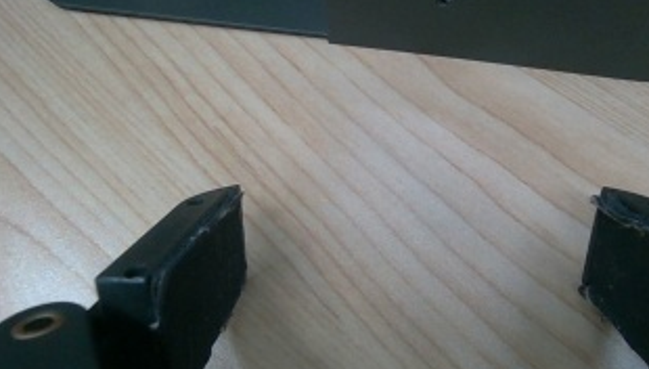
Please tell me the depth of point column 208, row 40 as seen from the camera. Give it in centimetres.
It's 14.5 centimetres away.
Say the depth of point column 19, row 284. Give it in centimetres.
Maybe 11.1 centimetres.
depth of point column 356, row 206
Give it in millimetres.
I'd say 112 millimetres.
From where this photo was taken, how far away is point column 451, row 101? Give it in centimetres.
Depth: 12.5 centimetres.
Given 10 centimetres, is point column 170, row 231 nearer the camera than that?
yes
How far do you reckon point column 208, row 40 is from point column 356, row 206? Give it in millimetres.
Roughly 74 millimetres in a straight line.
